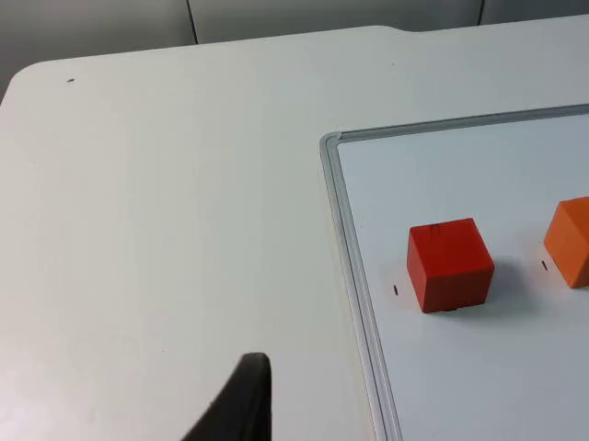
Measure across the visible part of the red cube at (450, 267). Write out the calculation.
Real size ≈ 6.9 cm
Endpoints: (443, 222), (457, 309)
Size in the image = √((457 - 443)² + (309 - 222)²) = 88 px
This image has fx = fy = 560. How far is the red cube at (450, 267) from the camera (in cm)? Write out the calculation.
Distance = focal length × real size / size in the image = 560 × 6.9 / 88 = 43.9 cm
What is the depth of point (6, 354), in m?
0.447
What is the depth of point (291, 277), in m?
0.484
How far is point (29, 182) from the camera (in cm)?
58.0
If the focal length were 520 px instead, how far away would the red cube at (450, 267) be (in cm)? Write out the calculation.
Distance = focal length × real size / size in the image = 520 × 6.9 / 88 = 40.8 cm
